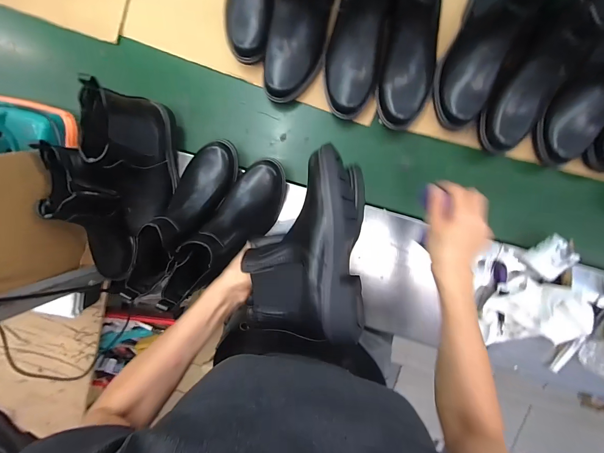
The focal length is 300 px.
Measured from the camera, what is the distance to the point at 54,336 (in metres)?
0.722

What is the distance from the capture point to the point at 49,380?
2.441ft

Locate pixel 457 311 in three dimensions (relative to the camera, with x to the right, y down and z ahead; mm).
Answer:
(204, 111, 387)

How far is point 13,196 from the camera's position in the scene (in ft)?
1.426

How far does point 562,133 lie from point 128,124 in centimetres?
73.6

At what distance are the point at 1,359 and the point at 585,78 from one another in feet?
4.591

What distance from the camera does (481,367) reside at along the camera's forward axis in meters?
0.375

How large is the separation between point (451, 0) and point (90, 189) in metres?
0.709

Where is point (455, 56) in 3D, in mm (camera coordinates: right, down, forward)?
(263, -291, 507)

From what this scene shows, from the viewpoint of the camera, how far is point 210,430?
0.693 feet

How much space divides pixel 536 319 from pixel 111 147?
768 millimetres

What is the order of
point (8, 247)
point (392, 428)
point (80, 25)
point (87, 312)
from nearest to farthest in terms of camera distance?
point (392, 428), point (8, 247), point (80, 25), point (87, 312)

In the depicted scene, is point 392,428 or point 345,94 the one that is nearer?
point 392,428

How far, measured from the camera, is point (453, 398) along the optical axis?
386 millimetres

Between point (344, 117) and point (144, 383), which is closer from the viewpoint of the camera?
point (144, 383)

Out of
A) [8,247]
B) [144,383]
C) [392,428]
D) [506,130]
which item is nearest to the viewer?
[392,428]

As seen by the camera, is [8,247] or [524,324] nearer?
[8,247]

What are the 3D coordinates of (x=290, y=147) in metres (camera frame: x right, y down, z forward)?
(-0.024, -0.157, 0.589)

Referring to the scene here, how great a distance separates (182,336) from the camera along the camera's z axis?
1.270 feet

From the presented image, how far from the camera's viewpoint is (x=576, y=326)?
0.510 meters

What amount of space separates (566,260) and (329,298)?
1.515 ft

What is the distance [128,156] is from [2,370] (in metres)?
0.749

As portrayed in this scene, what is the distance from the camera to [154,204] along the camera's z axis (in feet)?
1.838
